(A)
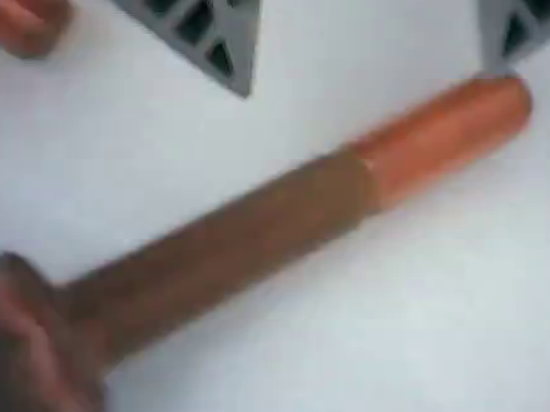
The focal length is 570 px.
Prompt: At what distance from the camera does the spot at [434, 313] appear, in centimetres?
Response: 16

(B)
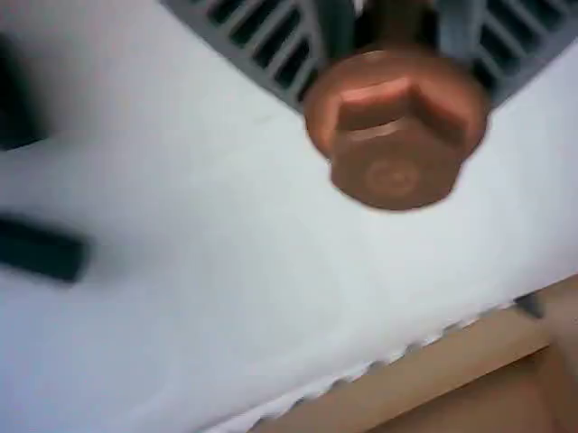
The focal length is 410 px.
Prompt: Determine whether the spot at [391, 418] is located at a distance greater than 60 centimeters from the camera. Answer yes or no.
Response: no

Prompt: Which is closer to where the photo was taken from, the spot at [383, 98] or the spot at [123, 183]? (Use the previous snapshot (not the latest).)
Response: spot at [383, 98]

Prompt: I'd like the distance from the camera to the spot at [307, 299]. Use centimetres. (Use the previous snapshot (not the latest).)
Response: 17

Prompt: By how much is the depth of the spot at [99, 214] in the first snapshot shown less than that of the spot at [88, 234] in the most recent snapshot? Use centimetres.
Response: 14

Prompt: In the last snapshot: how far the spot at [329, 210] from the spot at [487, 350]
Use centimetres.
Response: 14

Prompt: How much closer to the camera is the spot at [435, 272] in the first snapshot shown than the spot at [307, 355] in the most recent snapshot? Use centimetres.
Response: 14

